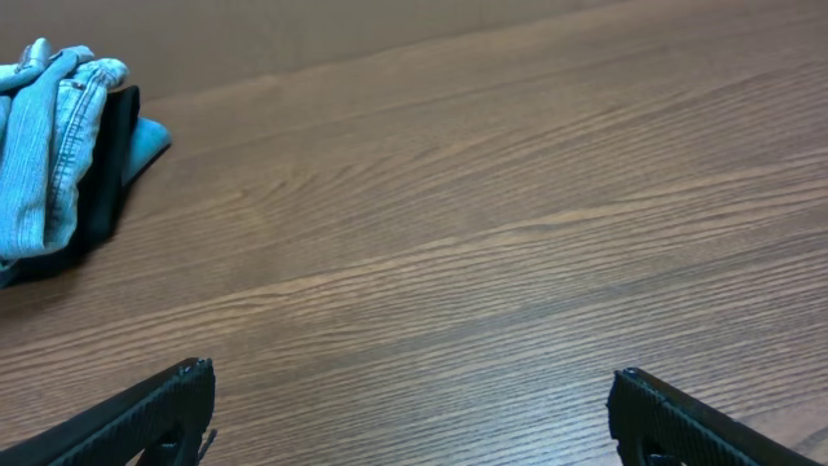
[request] Along the approach vector, what's the offset from the TCP to the cloth @ <53, 121>? (Unit: mm)
[reply] ~255 mm
[request] Find the gripper displacement, left-right and up-down in the camera view, that aligns it with the cloth @ <53, 121>. (Unit: mm)
[reply] left by 279 mm and up by 9 mm
